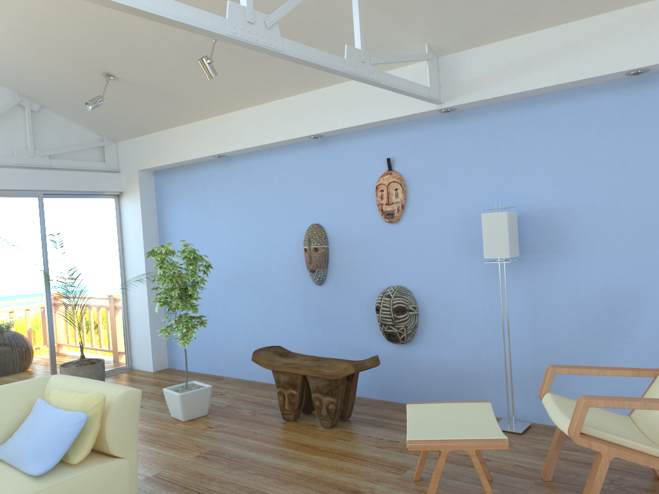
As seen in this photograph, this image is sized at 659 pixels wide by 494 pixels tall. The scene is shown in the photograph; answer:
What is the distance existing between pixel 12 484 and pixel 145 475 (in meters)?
1.00

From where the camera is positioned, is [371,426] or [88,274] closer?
[371,426]

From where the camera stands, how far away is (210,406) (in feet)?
15.8

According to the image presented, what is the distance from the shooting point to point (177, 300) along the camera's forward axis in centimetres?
438

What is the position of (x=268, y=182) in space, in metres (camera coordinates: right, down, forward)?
(-0.57, -0.59, 5.28)

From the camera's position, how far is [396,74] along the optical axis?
416 cm

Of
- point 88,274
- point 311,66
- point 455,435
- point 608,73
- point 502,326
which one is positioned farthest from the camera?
point 88,274

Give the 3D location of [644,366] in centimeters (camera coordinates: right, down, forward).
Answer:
(191, 72, 346)

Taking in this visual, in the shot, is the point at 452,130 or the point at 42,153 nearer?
the point at 452,130

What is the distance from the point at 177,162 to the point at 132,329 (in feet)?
6.61

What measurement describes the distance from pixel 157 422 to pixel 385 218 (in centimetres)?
239

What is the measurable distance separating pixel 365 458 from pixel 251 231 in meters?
2.62

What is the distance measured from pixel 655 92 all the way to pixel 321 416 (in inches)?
118

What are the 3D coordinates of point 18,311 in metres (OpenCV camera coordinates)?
(-2.99, 0.62, 5.49)

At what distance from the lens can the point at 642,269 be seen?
11.3ft

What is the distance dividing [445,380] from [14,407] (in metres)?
2.85

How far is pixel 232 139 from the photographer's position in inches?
207

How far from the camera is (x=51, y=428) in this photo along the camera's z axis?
9.14 feet

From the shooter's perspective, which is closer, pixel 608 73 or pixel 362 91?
pixel 608 73

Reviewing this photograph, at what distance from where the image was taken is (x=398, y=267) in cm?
448

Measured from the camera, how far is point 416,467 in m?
3.17

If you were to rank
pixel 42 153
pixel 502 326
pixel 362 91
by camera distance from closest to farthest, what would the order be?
pixel 502 326
pixel 362 91
pixel 42 153

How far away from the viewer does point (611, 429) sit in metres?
2.68
